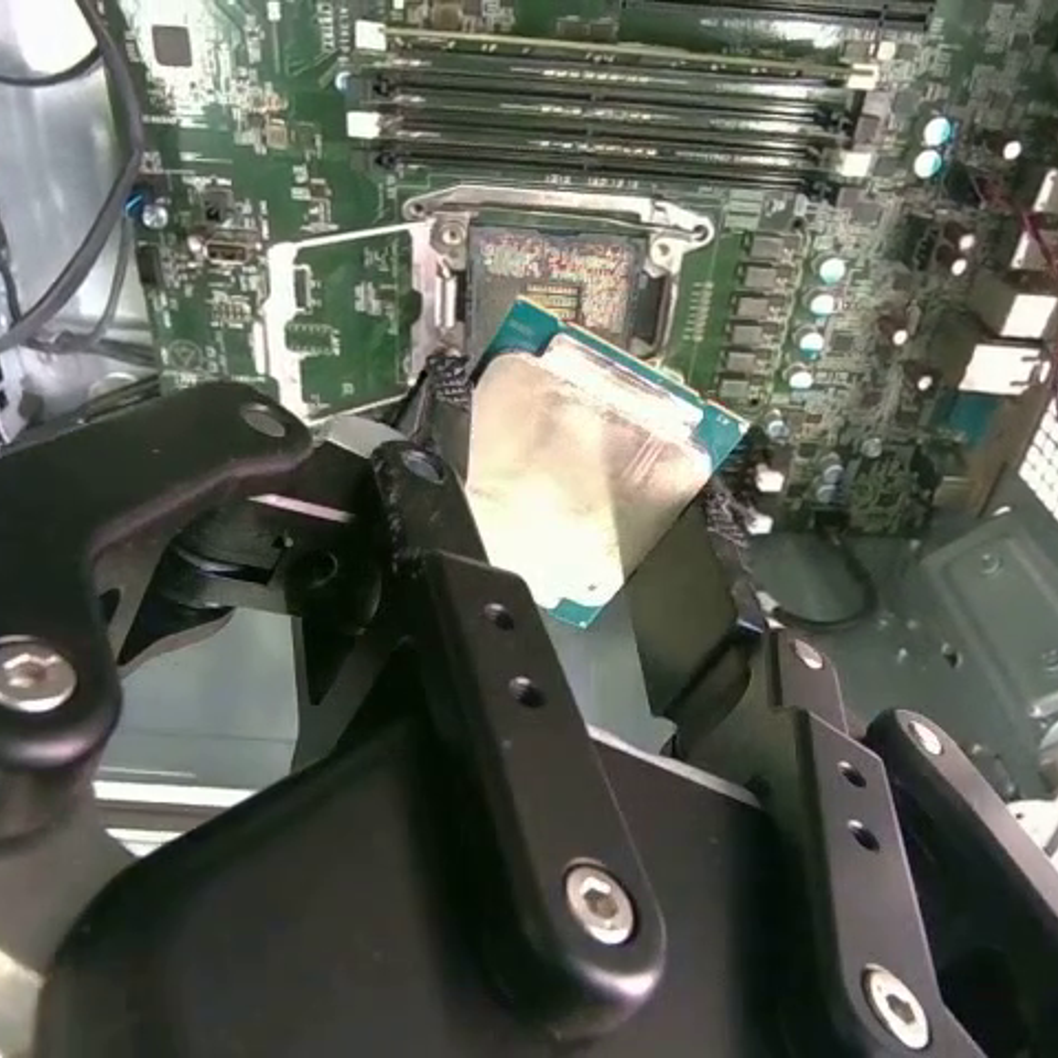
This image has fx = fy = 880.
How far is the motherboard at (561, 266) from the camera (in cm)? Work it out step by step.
Real size ≈ 30.0 cm
Edges: (139, 266), (1048, 266)
Size in pixels = 1048 - 139 = 909 px
Distance = focal length * real size / size in pixels = 880 * 30.0 / 909 = 29.0 cm
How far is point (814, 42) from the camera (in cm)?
25.4
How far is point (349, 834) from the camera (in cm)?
6.5
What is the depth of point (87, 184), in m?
0.298
